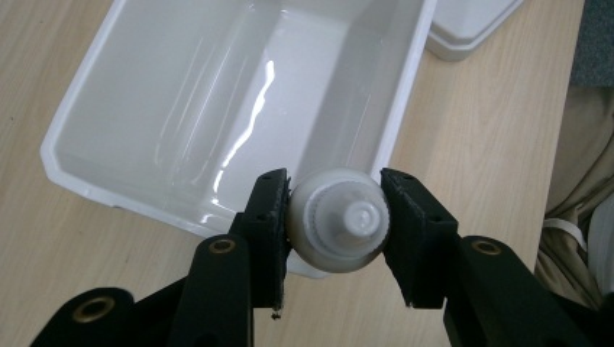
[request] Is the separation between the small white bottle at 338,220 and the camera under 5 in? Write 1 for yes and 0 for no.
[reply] 1
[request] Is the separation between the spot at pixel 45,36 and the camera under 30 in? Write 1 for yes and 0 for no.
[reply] 1
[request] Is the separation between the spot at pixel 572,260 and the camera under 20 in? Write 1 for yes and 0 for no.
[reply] 1
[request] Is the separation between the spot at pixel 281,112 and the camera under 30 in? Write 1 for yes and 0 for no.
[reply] 1
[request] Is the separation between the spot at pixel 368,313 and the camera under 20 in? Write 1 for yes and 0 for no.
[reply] 1
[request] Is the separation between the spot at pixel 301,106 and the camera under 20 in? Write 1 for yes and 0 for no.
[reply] 1
